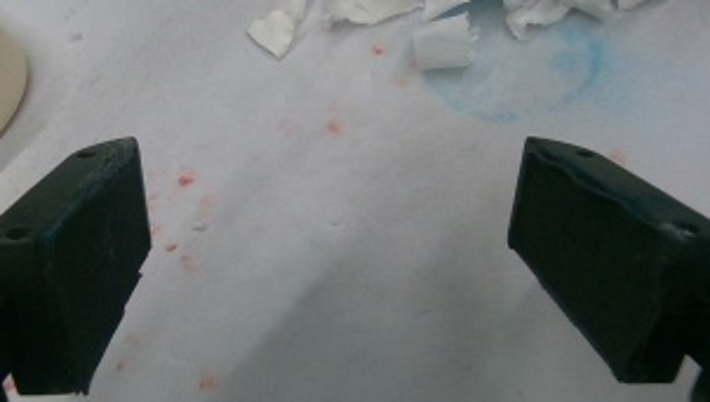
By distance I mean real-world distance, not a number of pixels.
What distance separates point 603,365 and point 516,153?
0.05 meters

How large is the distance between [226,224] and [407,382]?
0.202 ft

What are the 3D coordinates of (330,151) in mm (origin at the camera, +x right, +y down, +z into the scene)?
(-7, -14, 141)

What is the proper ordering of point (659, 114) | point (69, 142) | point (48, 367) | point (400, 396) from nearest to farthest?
point (48, 367) → point (400, 396) → point (659, 114) → point (69, 142)

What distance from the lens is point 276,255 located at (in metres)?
0.13

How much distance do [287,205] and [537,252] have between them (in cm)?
6.6

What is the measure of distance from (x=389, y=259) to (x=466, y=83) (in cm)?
5.5

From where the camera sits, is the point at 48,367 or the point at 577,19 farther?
the point at 577,19

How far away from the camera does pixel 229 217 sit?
137 mm

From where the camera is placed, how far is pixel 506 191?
0.13m

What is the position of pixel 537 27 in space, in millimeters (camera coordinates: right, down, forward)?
(51, -49, 149)

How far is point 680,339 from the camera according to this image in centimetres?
7.3

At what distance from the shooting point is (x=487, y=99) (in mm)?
140

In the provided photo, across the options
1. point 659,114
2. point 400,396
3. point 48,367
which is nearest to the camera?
point 48,367

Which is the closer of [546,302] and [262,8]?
[546,302]

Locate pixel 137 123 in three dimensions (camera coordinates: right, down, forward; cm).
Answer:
(-7.1, -2.5, 15.9)

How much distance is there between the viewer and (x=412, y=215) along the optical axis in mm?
129

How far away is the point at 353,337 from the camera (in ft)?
0.38

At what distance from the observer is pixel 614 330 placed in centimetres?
7.8

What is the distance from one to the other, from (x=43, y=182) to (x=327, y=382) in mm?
71

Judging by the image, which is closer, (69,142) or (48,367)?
(48,367)

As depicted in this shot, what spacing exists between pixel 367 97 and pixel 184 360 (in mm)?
86

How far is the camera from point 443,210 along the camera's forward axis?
0.419 ft
